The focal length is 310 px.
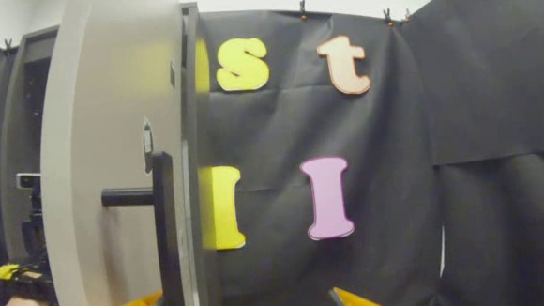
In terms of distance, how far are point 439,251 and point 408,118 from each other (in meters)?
0.523

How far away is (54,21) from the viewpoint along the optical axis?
3.335ft

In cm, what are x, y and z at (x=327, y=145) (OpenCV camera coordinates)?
(17.6, -3.0, 93.1)

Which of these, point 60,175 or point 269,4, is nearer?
point 60,175

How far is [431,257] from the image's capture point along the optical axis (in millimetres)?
857

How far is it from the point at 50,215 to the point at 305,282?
2.776ft

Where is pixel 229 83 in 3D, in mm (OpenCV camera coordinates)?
(-133, -257, 937)

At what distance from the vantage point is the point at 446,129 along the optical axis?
861 mm

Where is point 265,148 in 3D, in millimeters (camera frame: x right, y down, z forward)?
(-18, -15, 917)

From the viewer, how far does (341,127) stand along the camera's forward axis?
94.9cm

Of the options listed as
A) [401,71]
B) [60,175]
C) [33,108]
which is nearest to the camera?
[60,175]

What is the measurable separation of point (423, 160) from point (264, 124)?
55.1 cm

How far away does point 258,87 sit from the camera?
0.959 metres

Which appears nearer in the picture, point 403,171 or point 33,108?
point 33,108

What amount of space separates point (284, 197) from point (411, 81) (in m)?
0.667

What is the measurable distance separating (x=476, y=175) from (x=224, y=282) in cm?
82.9

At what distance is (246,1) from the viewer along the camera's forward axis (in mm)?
1092

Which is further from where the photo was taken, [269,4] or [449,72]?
[269,4]

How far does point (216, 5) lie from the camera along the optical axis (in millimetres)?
1078

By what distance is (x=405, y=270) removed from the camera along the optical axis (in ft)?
2.776

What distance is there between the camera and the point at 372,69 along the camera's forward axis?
3.314 feet

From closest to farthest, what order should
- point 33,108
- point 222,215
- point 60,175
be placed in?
point 60,175, point 33,108, point 222,215

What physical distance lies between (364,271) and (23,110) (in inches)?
39.76
